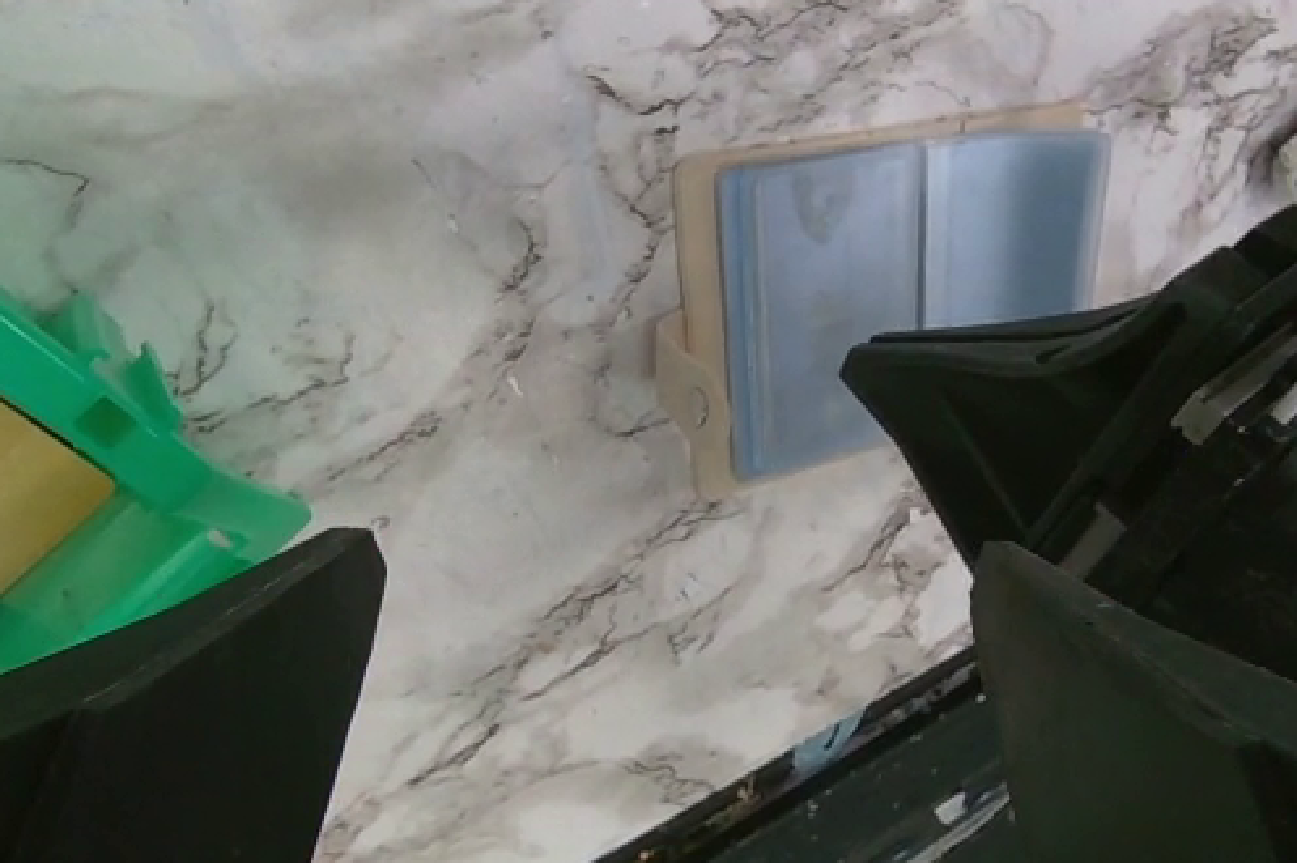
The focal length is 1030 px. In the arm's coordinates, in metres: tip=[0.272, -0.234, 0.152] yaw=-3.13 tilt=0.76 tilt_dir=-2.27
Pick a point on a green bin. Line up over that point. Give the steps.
Green bin: pixel (22, 453)
Where the gripper would land: (400, 366)
Gap right in the picture ≈ -0.084 m
Gap up in the picture ≈ -0.006 m
Picture right, in the arm's axes = (cos(yaw), sin(yaw)) = (cos(-3.13), sin(-3.13)) = (-1.000, -0.012)
Picture up, in the arm's axes = (-sin(yaw), cos(yaw)) = (0.012, -1.000)
Move = gap right · picture right + gap up · picture up = -0.084 · (-1.000, -0.012) + (-0.006) · (0.012, -1.000) = (0.084, 0.007) m
Target = tip + move = (0.272, -0.234) + (0.084, 0.007) = (0.356, -0.227) m
Length of the move = √(0.084² + 0.007²) = 0.084 m
Lined up before the move (within 0.02 m)? 0.084 ≥ 0.02, so no
